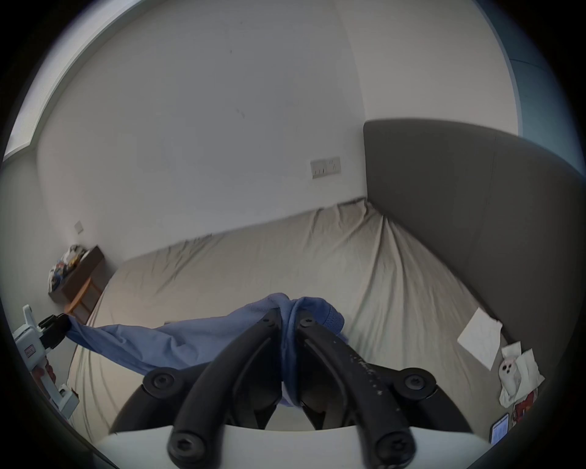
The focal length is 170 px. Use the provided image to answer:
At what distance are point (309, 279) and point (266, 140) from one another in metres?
0.719

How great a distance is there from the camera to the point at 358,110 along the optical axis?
78.1cm

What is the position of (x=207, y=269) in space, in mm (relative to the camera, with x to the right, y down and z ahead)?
(-406, 165, 752)

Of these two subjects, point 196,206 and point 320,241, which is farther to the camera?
point 196,206

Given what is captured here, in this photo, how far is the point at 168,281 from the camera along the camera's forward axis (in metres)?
0.714

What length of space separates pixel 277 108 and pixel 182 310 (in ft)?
3.389

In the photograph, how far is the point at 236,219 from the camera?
1018 mm

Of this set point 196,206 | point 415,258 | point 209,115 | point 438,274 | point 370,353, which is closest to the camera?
point 370,353

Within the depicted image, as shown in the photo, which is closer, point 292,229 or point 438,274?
point 438,274

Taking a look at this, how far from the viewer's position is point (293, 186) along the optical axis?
3.184 ft

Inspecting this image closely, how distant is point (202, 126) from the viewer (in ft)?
2.343

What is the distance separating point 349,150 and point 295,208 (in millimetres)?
472

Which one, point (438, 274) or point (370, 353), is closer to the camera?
point (370, 353)

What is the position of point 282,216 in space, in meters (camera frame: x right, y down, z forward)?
(-0.068, -0.114, 1.053)

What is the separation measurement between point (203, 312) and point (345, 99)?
48.25 inches

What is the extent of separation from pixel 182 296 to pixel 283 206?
2.385 ft

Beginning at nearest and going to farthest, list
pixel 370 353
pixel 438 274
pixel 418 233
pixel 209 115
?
pixel 370 353, pixel 438 274, pixel 418 233, pixel 209 115

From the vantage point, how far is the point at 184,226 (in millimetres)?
976

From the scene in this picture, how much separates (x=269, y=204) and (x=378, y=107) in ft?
2.693

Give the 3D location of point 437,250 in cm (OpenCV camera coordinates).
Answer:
(55.0, 5.8, 51.2)

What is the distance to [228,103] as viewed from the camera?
68.0 cm

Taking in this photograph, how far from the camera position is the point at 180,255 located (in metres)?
0.894

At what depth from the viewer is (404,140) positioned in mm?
534
